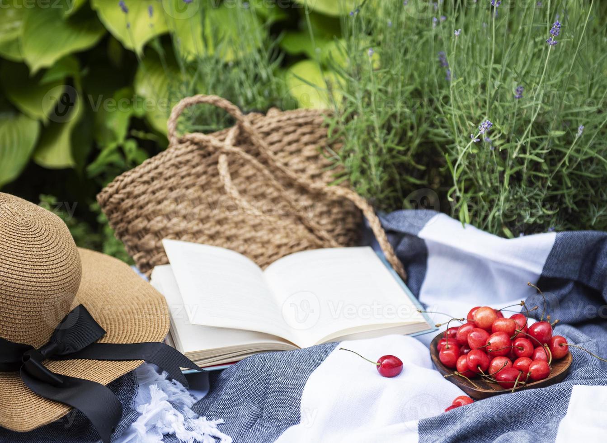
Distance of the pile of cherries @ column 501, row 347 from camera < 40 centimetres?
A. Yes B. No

B

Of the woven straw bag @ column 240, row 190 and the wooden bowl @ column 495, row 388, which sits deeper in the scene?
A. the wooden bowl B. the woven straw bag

B

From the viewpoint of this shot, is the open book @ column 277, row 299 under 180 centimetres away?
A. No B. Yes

B

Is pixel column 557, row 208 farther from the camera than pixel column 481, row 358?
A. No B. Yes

B

